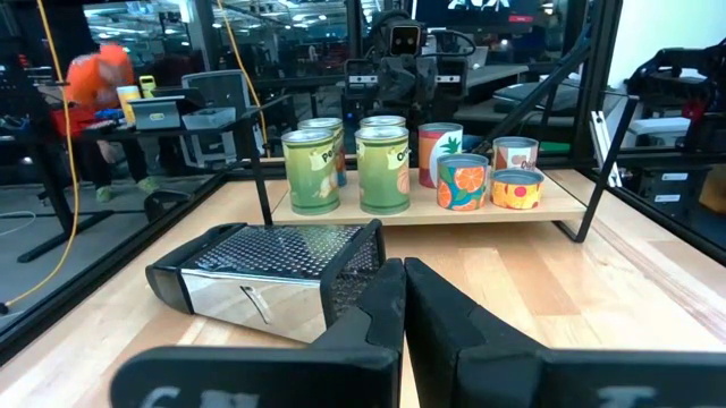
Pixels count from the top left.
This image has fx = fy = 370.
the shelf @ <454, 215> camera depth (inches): 17.6
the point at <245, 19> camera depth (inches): 135.0
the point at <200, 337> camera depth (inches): 13.6
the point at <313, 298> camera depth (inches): 11.4
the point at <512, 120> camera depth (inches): 27.9
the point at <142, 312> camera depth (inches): 15.1
